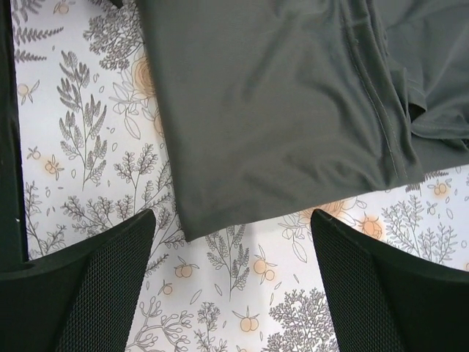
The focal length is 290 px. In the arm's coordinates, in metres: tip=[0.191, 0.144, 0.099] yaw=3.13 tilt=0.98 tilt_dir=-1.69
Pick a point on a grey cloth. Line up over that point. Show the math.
Grey cloth: at (294, 103)
Where the gripper would land: (217, 213)
Offset right in the image ~ 0.059 m
Offset up in the image ~ 0.088 m
Image right, in the arm's axes = (cos(yaw), sin(yaw)) = (cos(3.13), sin(3.13)) = (-1.000, 0.012)
Image up, in the arm's axes = (-sin(yaw), cos(yaw)) = (-0.012, -1.000)
Move = offset right * image right + offset up * image up = 0.059 * (-1.000, 0.012) + 0.088 * (-0.012, -1.000) = (-0.060, -0.087) m
Target = tip + move = (0.191, 0.144) + (-0.060, -0.087) = (0.131, 0.057) m
Distance to move = sqrt((-0.060)**2 + (-0.087)**2) = 0.106 m
Lined up already (within 0.02 m)? 0.106 >= 0.02, so no
